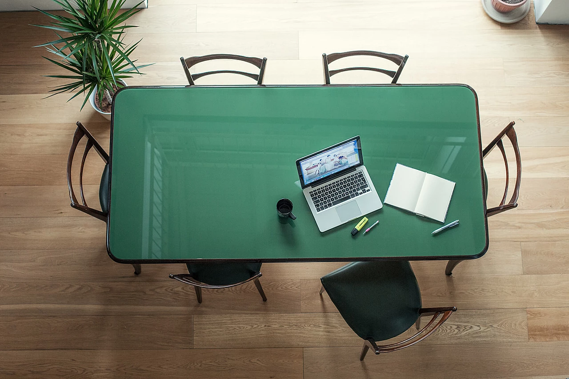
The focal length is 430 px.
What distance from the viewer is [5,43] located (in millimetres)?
3111

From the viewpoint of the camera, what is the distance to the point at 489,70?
10.1 ft

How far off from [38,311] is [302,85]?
6.72ft

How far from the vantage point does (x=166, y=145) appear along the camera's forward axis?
2141 millimetres

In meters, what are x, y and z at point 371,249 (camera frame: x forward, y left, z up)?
(1.99, -0.40, -0.27)

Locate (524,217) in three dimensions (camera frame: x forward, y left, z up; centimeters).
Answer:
(275, -153, -18)

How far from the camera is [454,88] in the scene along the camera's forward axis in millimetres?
2213

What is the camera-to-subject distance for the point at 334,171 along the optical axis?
6.72 feet

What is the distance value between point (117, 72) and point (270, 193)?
1262 mm

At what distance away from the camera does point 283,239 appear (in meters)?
2.00

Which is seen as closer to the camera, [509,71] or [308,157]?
[308,157]

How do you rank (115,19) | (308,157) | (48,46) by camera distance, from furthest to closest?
(48,46) > (115,19) > (308,157)

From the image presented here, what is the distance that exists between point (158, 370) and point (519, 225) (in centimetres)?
238

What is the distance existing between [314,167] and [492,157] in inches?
60.2

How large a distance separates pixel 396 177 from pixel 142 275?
164 centimetres

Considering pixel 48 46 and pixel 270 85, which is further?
pixel 48 46

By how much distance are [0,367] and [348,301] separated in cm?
206

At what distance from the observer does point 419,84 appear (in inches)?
87.0

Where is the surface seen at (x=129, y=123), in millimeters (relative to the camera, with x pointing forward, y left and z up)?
(2172, 781, 334)

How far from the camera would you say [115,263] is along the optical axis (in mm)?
2676

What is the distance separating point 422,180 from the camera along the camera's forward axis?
208 centimetres

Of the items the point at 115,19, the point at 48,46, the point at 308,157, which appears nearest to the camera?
the point at 308,157
